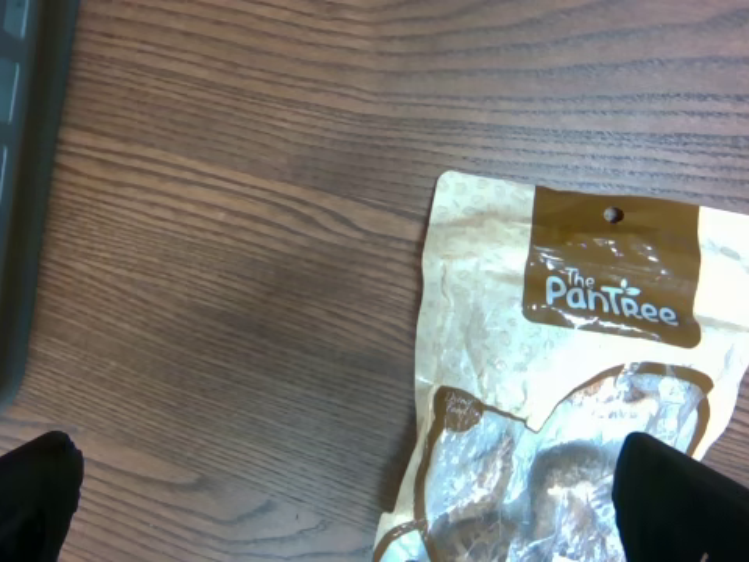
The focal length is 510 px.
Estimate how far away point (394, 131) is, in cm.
24.1
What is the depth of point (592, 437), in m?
0.215
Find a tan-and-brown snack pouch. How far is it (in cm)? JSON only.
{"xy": [609, 303], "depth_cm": 20.8}
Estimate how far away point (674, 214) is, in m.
0.220
